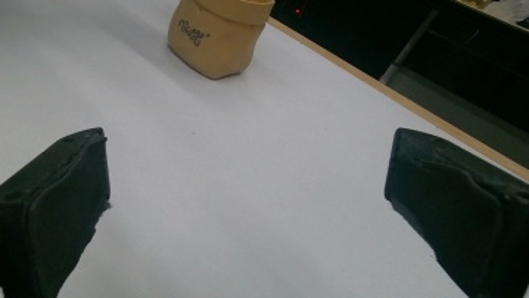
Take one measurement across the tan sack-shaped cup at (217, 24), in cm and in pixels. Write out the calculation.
Actual size ≈ 7.5 cm
Endpoints: (177, 8), (255, 40)
Size in pixels = √((255 - 177)² + (40 - 8)²) = 84 px
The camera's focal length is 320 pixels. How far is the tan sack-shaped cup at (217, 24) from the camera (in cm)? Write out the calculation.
Distance = focal length · actual size / size in pixels = 320 · 7.5 / 84 = 28.6 cm
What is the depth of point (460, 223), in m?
0.07
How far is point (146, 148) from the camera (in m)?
0.20
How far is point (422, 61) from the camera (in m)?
1.46
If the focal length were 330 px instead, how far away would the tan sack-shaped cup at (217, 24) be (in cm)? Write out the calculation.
Distance = focal length · actual size / size in pixels = 330 · 7.5 / 84 = 29.5 cm
